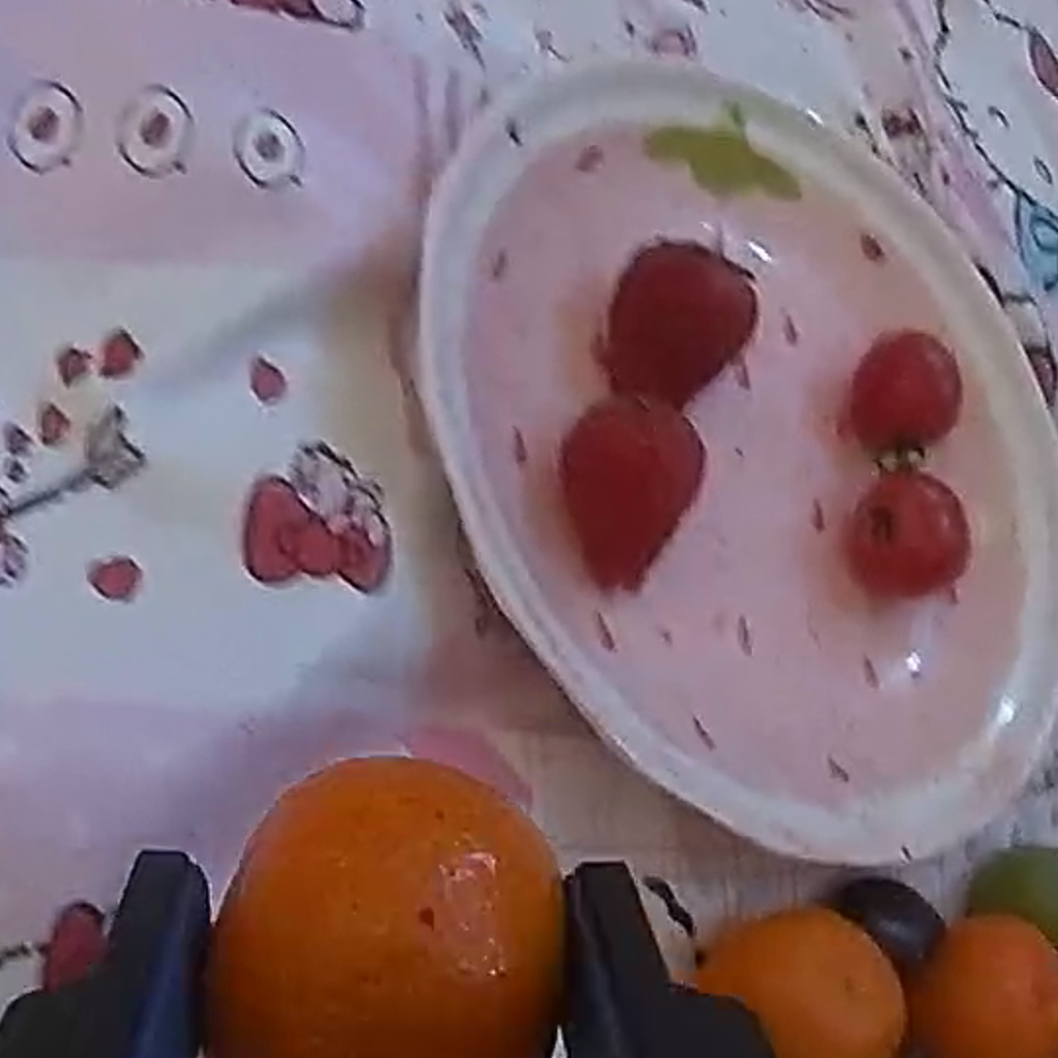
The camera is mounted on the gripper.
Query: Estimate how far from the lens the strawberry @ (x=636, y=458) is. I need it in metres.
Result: That's 0.238m.
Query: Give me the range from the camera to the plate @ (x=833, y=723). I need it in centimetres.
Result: It's roughly 26.7cm from the lens.
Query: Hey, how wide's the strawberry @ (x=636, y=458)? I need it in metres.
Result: 0.029m or so.
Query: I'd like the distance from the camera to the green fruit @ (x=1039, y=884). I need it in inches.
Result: About 10.0in.
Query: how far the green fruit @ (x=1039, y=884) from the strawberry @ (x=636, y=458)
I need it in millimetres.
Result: About 145mm, straight-line.
